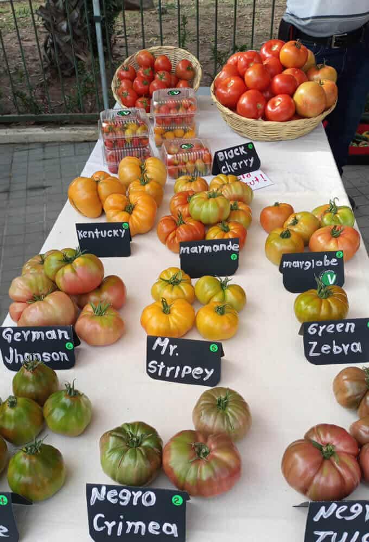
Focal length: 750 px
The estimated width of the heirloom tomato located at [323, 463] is 0.109 m.
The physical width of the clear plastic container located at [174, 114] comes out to 0.126 m.
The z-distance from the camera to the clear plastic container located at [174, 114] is 1.808 m.
